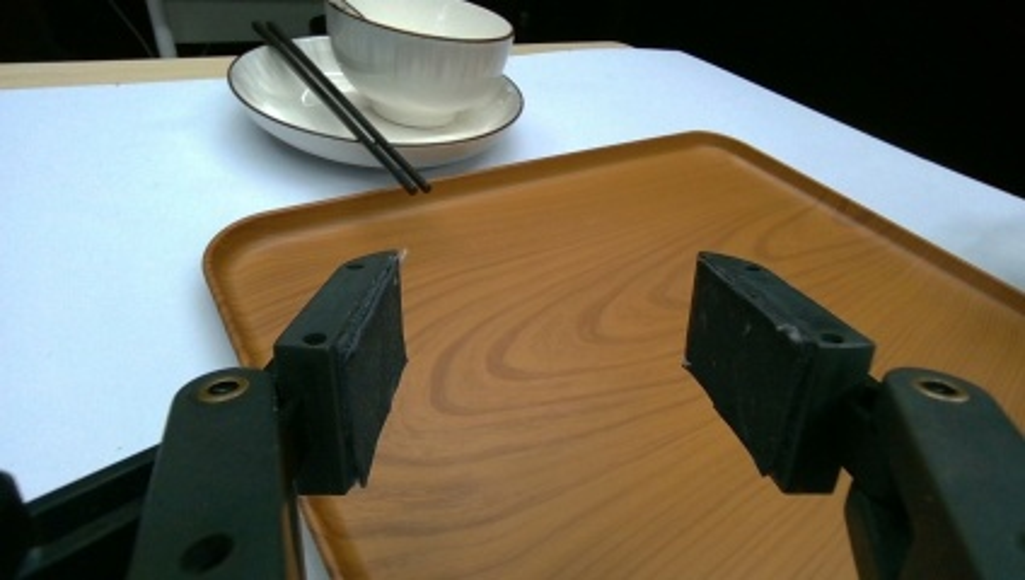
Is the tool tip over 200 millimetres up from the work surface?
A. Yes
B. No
B
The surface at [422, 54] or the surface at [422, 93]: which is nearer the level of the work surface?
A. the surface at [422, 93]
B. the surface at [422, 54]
A
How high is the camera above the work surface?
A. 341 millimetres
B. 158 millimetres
B
